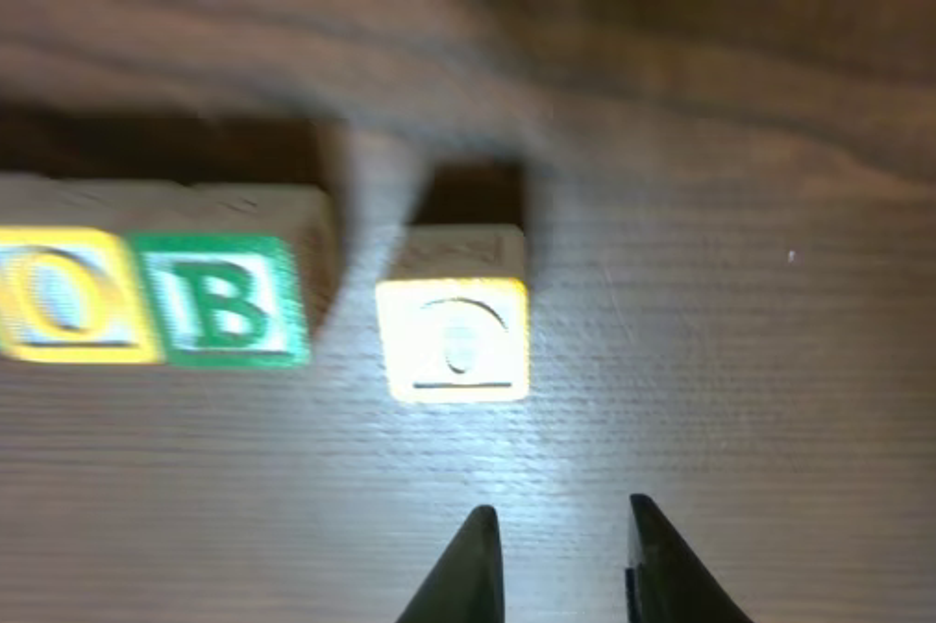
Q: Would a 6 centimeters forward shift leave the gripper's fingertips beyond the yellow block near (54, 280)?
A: Yes.
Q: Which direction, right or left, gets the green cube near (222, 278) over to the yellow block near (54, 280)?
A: left
